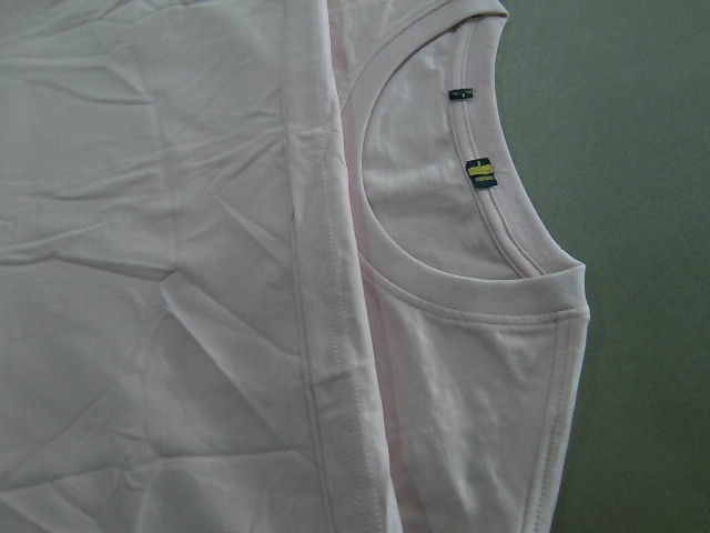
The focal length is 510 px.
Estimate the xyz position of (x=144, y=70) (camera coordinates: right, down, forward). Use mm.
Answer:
(-131, -120, 318)

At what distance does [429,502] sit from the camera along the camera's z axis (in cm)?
20.3

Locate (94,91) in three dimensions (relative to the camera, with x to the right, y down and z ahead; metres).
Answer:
(-0.163, -0.108, 0.318)

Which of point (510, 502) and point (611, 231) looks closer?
point (510, 502)

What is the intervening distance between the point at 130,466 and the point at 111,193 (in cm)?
14.6

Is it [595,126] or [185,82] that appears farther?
[185,82]

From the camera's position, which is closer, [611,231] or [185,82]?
[611,231]

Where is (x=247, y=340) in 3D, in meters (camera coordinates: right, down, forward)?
(-0.051, 0.035, 0.241)

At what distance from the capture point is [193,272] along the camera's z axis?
25.8cm

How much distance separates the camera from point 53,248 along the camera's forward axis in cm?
27.8

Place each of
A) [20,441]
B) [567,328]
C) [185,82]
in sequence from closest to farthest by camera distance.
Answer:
1. [567,328]
2. [20,441]
3. [185,82]

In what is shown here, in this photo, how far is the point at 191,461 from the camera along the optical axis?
22.4cm

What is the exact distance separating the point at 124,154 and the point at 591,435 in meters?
0.277

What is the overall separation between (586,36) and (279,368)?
235 mm

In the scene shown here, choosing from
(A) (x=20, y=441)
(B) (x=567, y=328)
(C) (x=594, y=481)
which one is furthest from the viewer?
(A) (x=20, y=441)

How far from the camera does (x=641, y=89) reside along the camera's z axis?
256mm

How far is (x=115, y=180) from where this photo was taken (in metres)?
0.289

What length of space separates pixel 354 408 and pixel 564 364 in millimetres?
90

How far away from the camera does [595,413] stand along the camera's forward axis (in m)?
0.206

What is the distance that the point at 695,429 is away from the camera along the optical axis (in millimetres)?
198

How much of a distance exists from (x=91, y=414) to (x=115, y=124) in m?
0.168

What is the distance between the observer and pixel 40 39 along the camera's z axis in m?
0.345

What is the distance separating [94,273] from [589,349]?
9.54 inches
